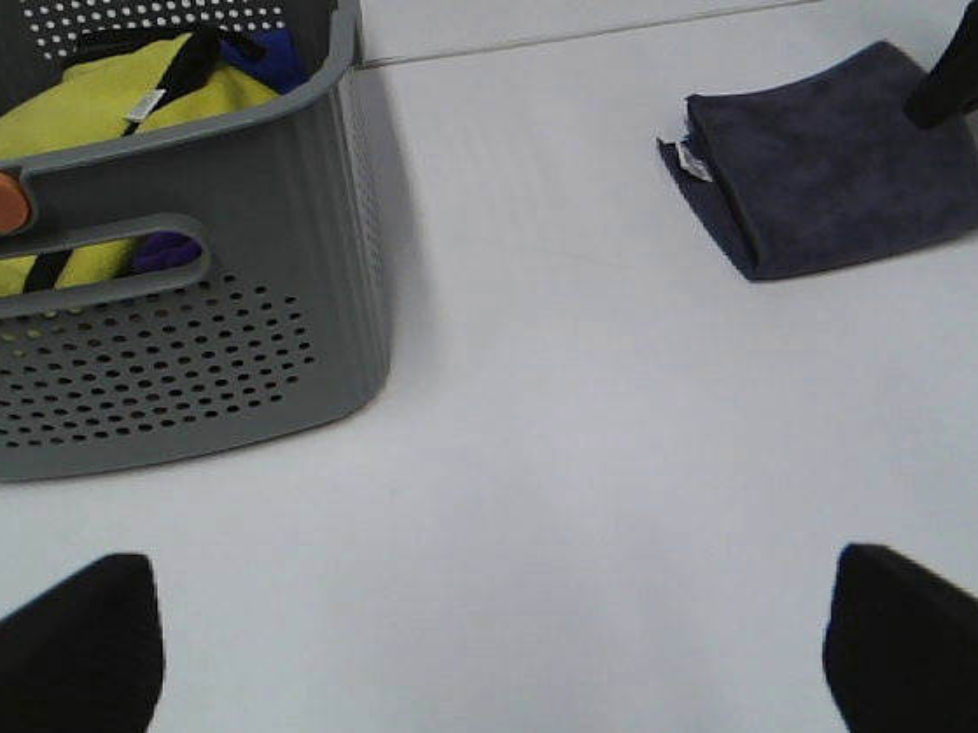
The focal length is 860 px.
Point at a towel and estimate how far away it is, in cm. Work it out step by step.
Location: (837, 158)
Edge pixels: (689, 206), (967, 126)
Apparent size = sqrt((967 - 689)**2 + (206 - 126)**2) = 289 px
True size ~ 17.0 cm
Distance = focal length * true size / apparent size = 860 * 17.0 / 289 = 50.6 cm
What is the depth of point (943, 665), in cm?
9.5
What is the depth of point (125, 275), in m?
0.371
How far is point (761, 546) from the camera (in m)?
0.387
